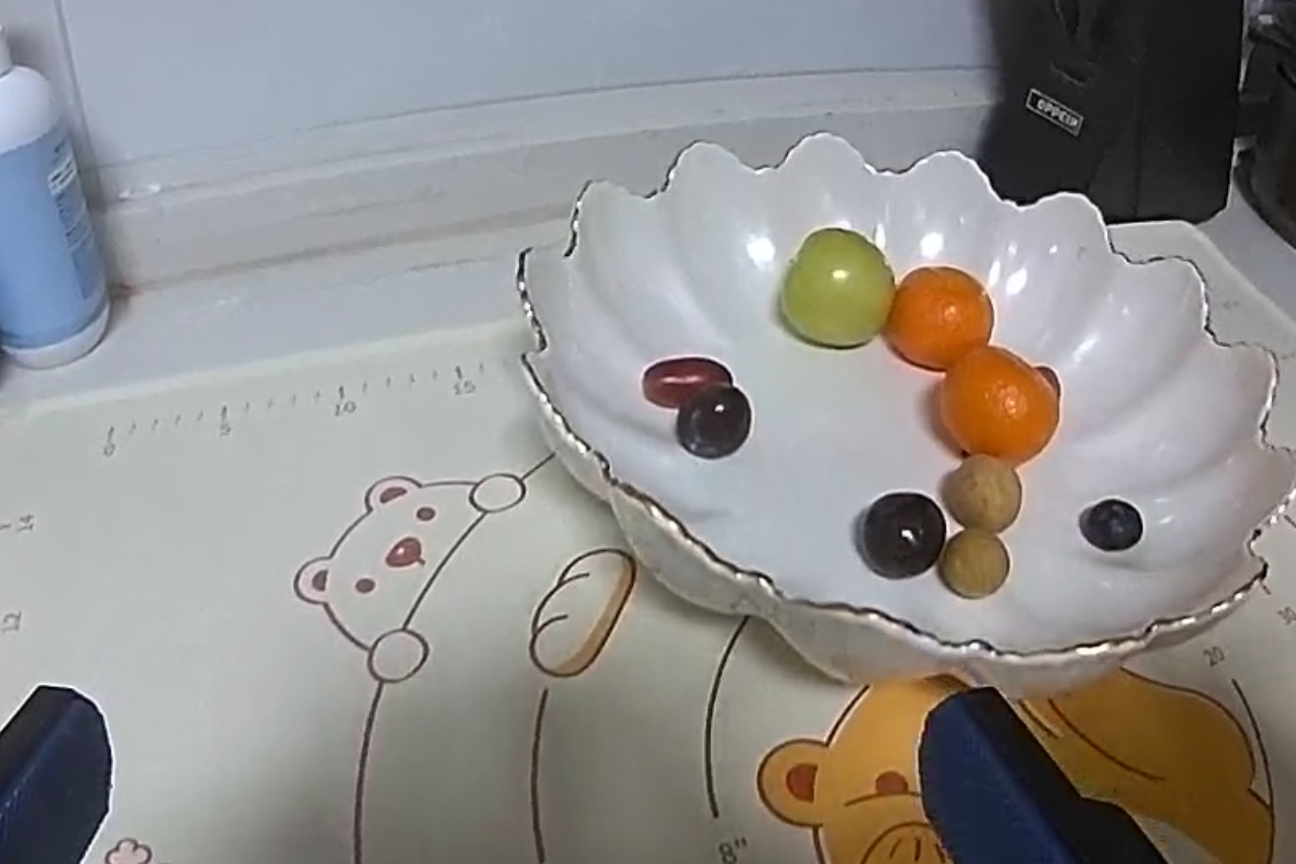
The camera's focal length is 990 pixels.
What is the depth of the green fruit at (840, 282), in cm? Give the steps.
Actual size ≈ 4.8 cm
Edge pixels: (816, 344), (859, 236)
Size in pixels = √((859 − 816)² + (344 − 236)²) = 116 px
Depth = focal length × actual size ÷ size in pixels = 990 × 4.8 ÷ 116 = 41.0 cm
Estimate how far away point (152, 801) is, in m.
0.259
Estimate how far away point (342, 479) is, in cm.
36.5
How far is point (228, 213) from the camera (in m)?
0.465
